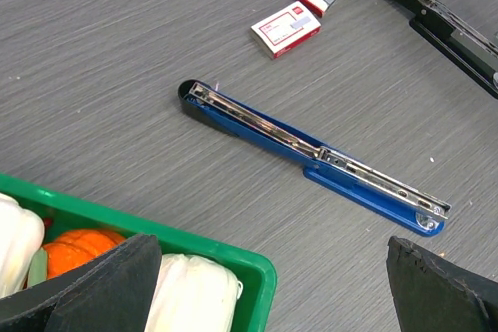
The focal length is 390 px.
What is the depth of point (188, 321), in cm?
25.6
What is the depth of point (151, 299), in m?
0.14
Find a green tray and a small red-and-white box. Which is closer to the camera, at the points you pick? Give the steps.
Green tray: pixel (72, 213), depth ≈ 27.3 cm
Small red-and-white box: pixel (285, 29), depth ≈ 41.3 cm
Depths: 27.3 < 41.3
Answer: green tray
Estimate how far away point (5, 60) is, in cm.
35.0
